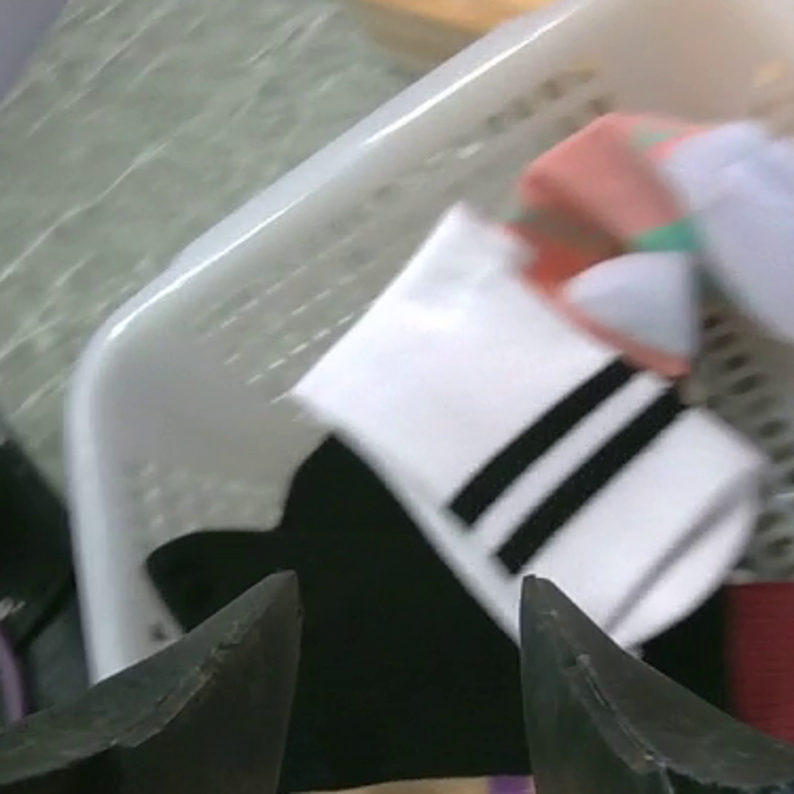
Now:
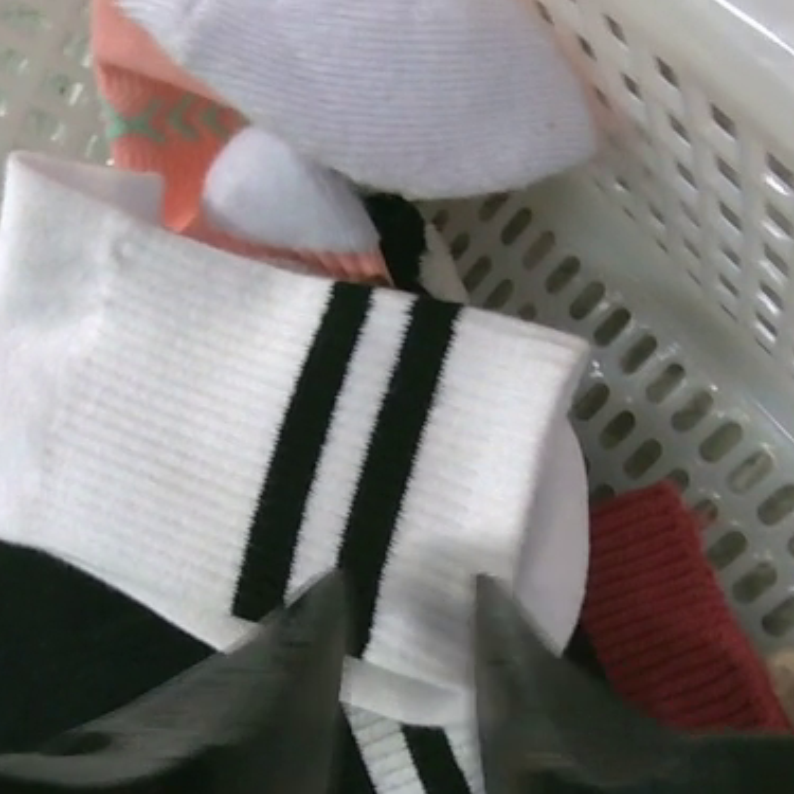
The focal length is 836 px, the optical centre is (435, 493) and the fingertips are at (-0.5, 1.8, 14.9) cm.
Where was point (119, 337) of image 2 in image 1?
[461, 330]
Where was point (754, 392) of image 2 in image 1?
out of view
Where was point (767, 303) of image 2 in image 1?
out of view
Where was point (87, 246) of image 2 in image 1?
[471, 270]
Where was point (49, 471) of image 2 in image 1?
[379, 381]
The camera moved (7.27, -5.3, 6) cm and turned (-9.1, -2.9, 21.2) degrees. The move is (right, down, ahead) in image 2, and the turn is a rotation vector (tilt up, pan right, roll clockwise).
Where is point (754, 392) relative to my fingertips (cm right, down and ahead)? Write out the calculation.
Match in image 1: out of view, so can't triangulate
Estimated depth ~ 18.4 cm
Right of the camera = (x - centre x) * depth / focal length = (754 - 435) * 18.4 / 836 = 7.0 cm
Down from the camera = (y - centre y) * depth / focal length = (392 - 493) * 18.4 / 836 = -2.2 cm
Offset = (right, down, depth) - fingertips = (7.0, -2.2, 18.4) - (-0.5, 1.8, 14.9) = (7.5, -4.0, 3.5) cm
If I closed now, would that point be between the fingertips? no
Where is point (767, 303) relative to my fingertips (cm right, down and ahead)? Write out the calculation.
Match in image 1: out of view, so can't triangulate
Estimated depth ~ 14.7 cm
Right of the camera = (x - centre x) * depth / focal length = (767 - 435) * 14.7 / 836 = 5.8 cm
Down from the camera = (y - centre y) * depth / focal length = (303 - 493) * 14.7 / 836 = -3.3 cm
Offset = (right, down, depth) - fingertips = (5.8, -3.3, 14.7) - (-0.5, 1.8, 14.9) = (6.3, -5.1, -0.2) cm
If I closed now, would that point be between the fingertips? no
